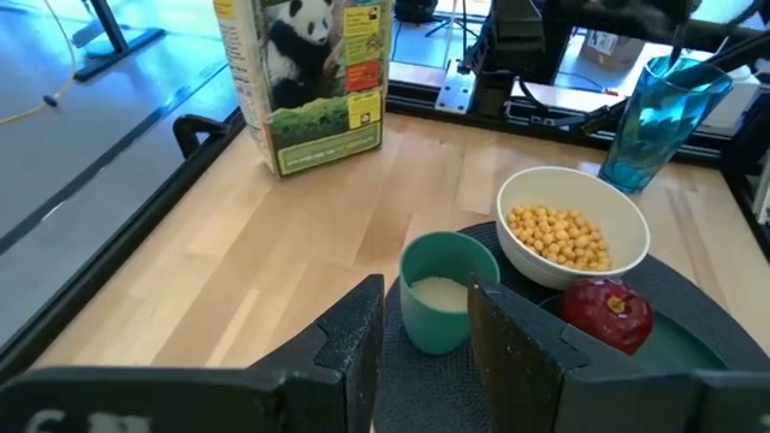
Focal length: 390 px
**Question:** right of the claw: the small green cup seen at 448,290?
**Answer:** Yep

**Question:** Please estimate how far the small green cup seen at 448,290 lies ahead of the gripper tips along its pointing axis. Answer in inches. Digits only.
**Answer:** 9.3

